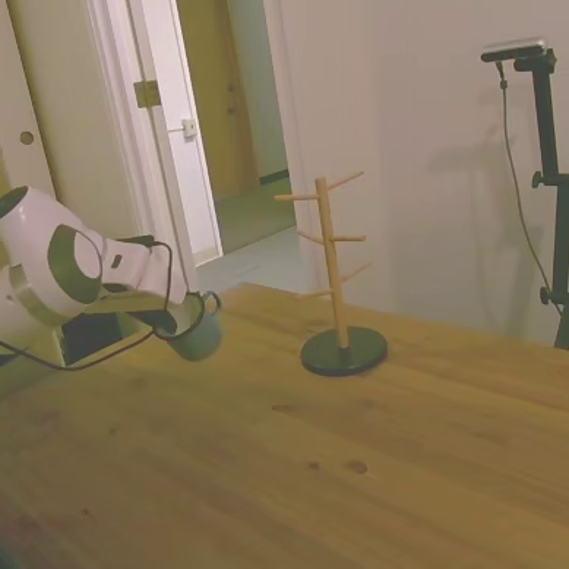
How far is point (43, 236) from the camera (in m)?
0.670
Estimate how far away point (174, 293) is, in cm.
80.7
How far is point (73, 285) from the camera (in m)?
0.651
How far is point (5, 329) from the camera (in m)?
0.646
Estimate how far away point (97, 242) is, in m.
0.769
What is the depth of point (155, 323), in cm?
90.2
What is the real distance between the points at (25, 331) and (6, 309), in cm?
3.4
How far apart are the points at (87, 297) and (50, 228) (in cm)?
9.7
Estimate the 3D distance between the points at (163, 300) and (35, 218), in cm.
20.6
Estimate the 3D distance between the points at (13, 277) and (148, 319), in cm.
27.4
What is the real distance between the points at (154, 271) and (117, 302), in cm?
9.7
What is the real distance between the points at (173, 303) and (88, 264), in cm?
15.3
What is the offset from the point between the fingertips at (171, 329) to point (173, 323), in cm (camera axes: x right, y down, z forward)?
0.5, -1.2, -1.1
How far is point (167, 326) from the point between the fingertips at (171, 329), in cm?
2.9
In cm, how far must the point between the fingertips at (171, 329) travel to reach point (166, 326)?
3.3
